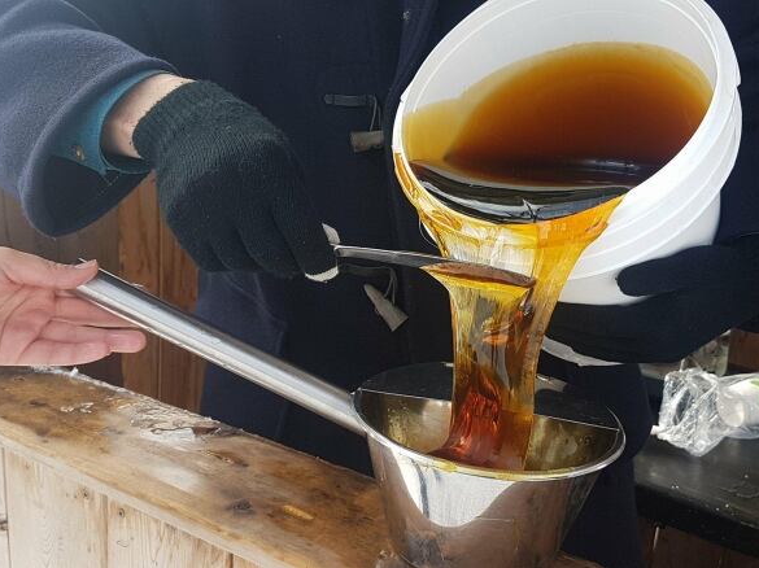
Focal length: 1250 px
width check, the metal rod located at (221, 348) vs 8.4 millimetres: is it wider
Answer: Yep.
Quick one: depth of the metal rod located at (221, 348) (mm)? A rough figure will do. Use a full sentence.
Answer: The depth of the metal rod located at (221, 348) is 889 millimetres.
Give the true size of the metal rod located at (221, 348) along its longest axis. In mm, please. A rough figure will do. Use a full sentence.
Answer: Taking its longest dimension, the metal rod located at (221, 348) measures about 226 millimetres.
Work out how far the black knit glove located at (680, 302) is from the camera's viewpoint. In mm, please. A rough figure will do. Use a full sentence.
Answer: In camera coordinates, the black knit glove located at (680, 302) has a depth of 905 millimetres.
